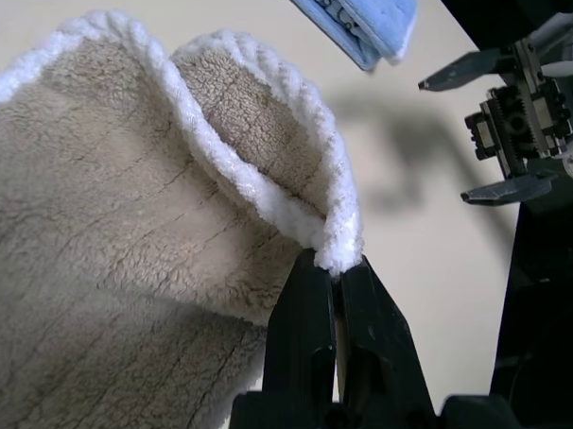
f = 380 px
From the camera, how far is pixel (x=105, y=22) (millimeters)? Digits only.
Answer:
150
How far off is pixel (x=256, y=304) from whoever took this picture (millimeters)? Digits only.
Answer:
130
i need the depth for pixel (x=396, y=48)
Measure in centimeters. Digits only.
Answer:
34.0
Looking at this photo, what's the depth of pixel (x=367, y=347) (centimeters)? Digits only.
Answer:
7.4
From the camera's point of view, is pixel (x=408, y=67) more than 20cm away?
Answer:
Yes.
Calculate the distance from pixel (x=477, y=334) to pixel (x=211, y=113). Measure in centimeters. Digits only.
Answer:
29.9
